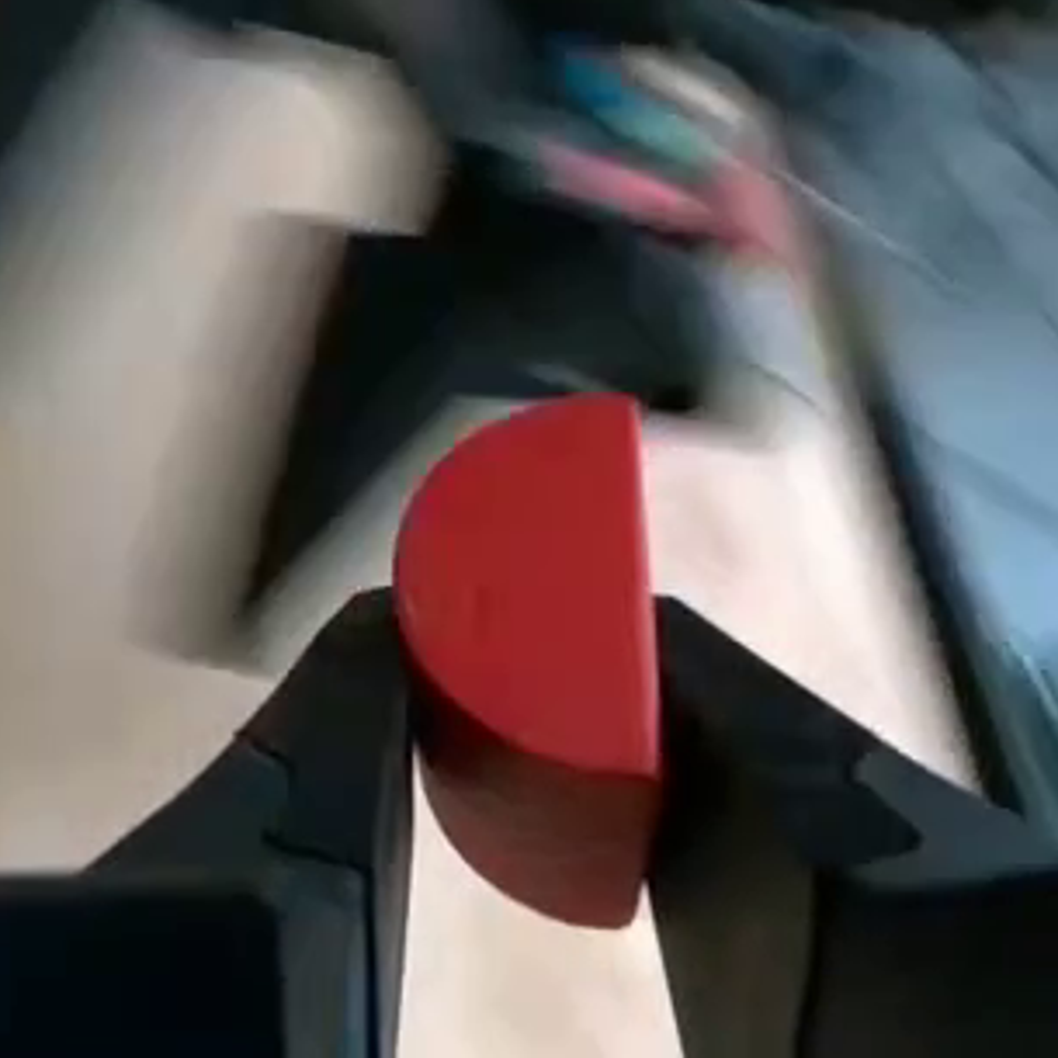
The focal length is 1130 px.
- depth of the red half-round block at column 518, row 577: 8.8cm.
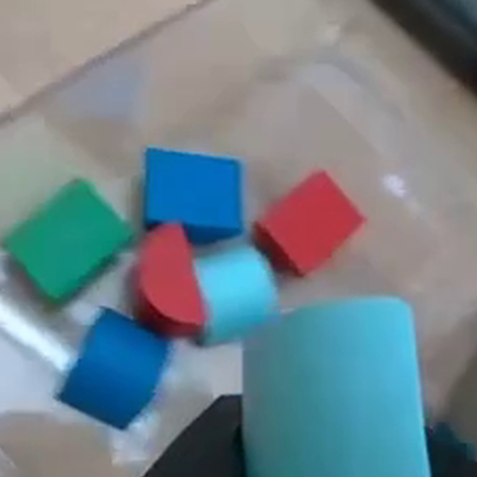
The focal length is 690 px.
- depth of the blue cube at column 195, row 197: 26.1cm.
